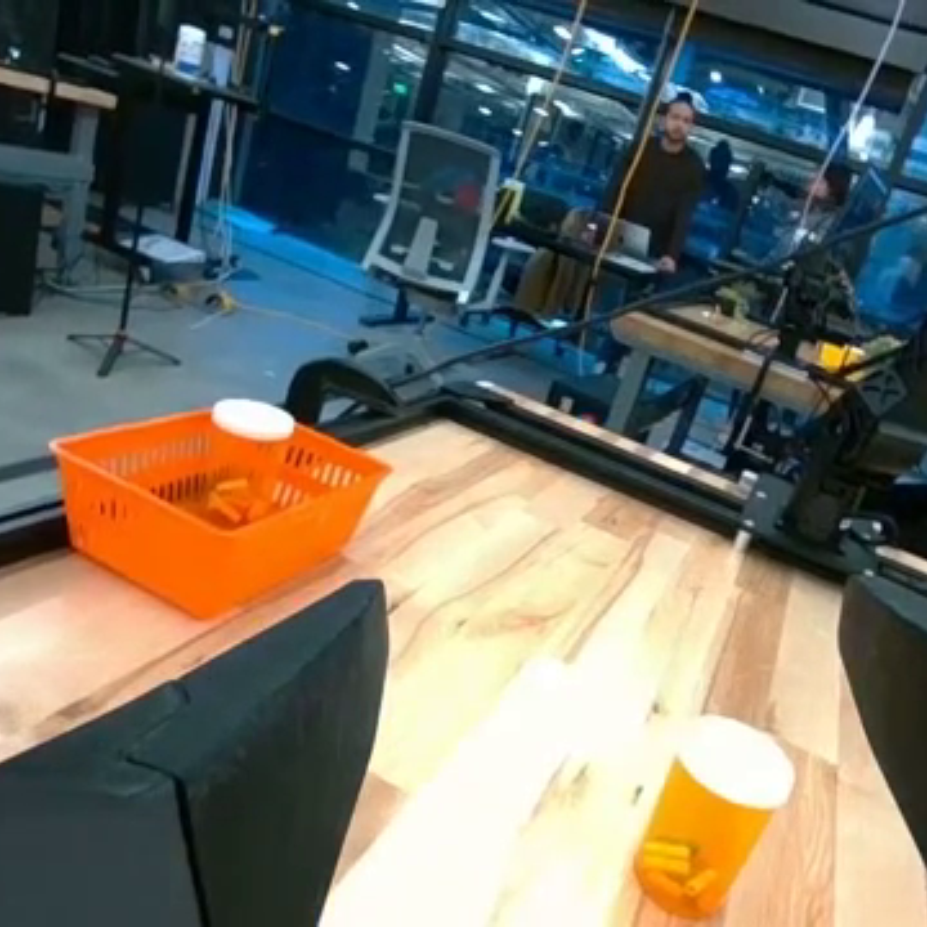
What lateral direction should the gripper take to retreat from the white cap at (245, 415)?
right

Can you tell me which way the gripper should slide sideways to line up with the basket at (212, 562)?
left

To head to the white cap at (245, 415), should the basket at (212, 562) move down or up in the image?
up

